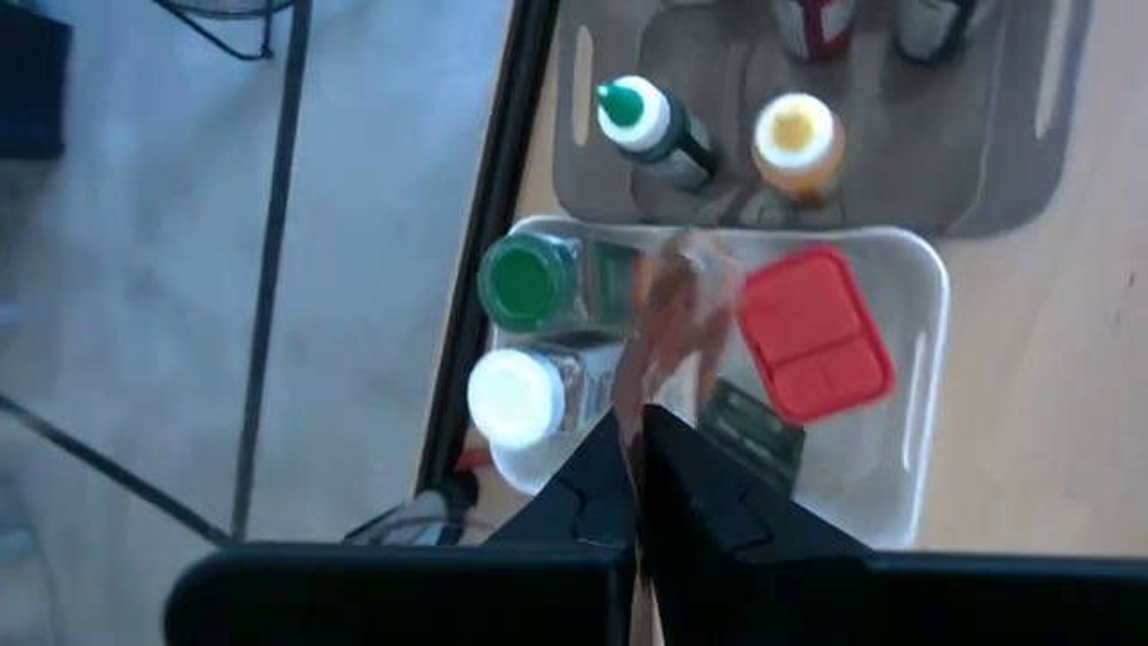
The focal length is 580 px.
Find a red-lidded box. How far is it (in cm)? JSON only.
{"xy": [808, 323], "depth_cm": 22.8}
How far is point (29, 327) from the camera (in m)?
2.227
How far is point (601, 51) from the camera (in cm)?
34.3
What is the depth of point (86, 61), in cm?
195.1
